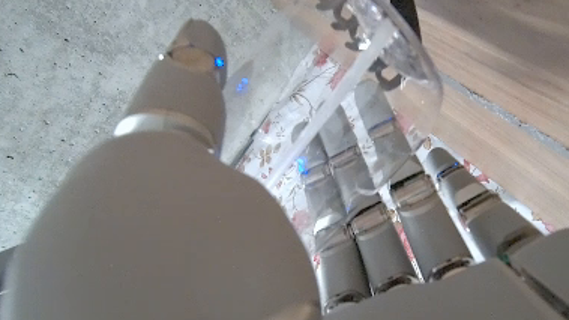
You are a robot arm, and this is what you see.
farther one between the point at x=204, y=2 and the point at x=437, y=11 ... point at x=204, y=2
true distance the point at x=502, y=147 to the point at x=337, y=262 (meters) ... 0.261
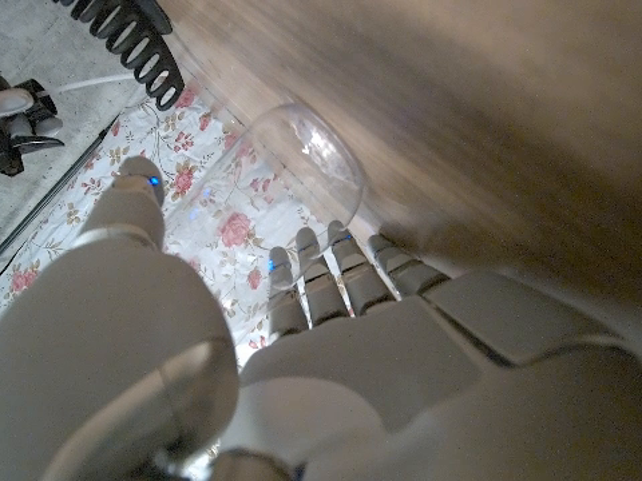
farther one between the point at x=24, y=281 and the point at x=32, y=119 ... point at x=24, y=281
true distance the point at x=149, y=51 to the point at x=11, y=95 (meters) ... 0.135
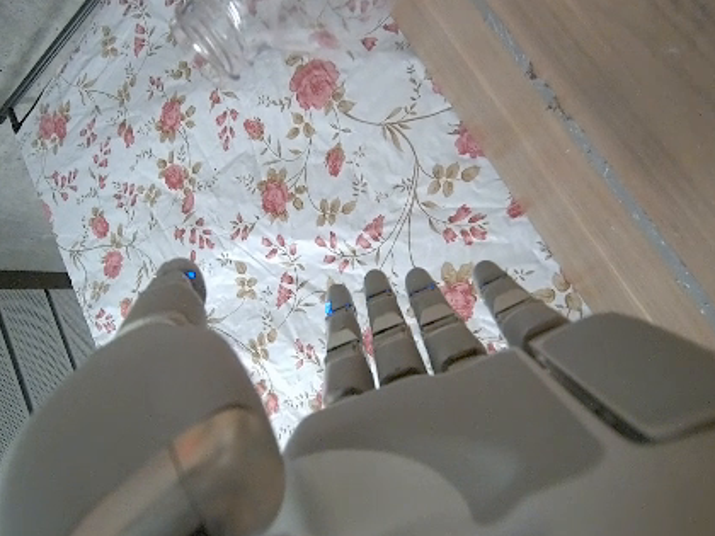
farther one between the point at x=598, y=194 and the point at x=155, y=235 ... point at x=155, y=235
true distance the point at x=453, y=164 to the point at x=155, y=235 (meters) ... 0.570
